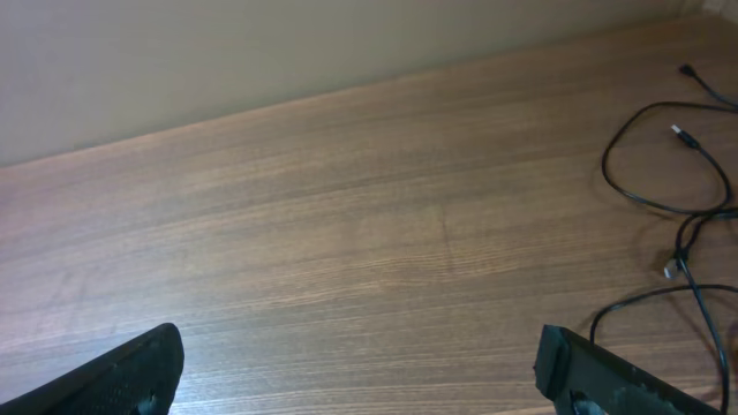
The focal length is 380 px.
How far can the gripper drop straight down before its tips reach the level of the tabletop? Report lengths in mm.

Roughly 245 mm

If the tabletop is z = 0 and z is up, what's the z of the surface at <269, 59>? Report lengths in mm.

Roughly 72 mm

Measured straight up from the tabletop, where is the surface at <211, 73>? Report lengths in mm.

Roughly 72 mm

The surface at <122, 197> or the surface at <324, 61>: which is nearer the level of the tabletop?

The surface at <122, 197>

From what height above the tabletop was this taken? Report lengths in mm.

Roughly 338 mm

